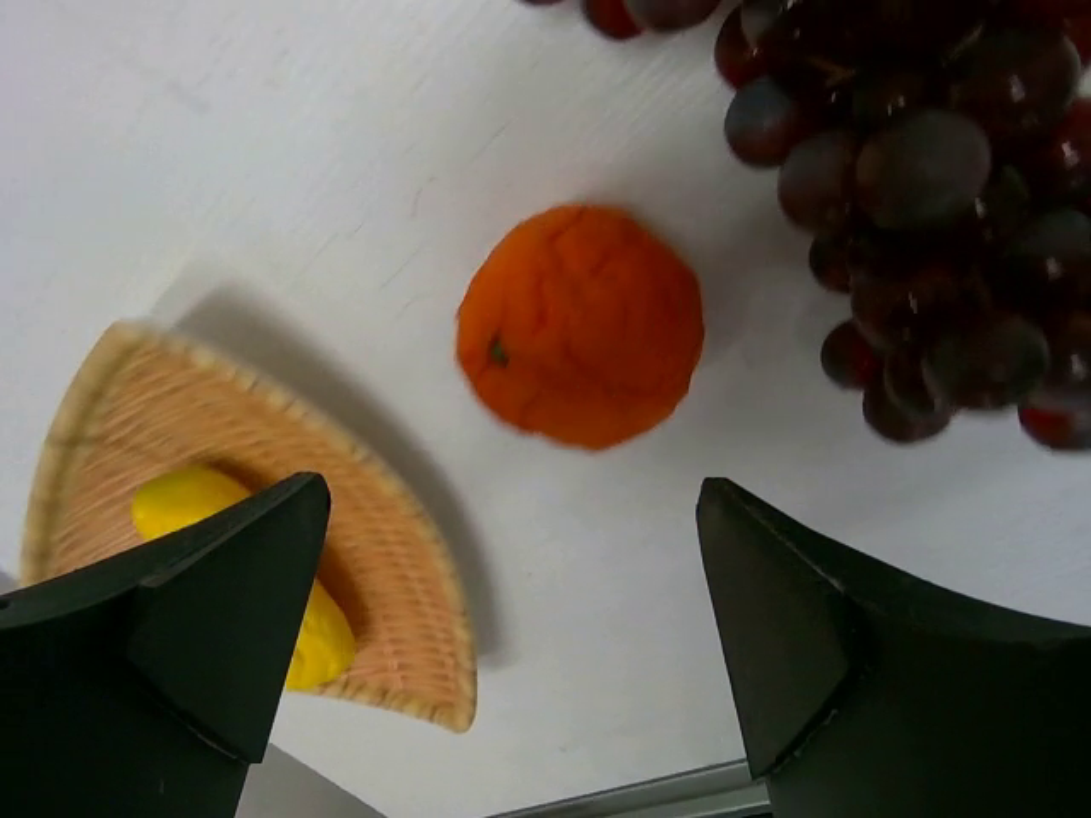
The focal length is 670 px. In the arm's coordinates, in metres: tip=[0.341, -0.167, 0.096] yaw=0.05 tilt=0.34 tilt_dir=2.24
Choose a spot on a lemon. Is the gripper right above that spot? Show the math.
Lemon: at (188, 495)
Spot straight below the gripper: (530, 430)
Offset right in the image ≈ -0.145 m
Offset up in the image ≈ -0.076 m
Image right, in the arm's axes = (cos(yaw), sin(yaw)) = (cos(0.05), sin(0.05)) = (0.999, 0.050)
Image up, in the arm's axes = (-sin(yaw), cos(yaw)) = (-0.050, 0.999)
Move = offset right × image right + offset up × image up = -0.145 × (0.999, 0.050) + (-0.076) × (-0.050, 0.999) = (-0.141, -0.083) m
Goal = tip + move = (0.341, -0.167) + (-0.141, -0.083) = (0.200, -0.250) m
Length of the move = √((-0.141)² + (-0.083)²) = 0.164 m
Lined up (within 0.02 m)? 0.164 ≥ 0.02, so no
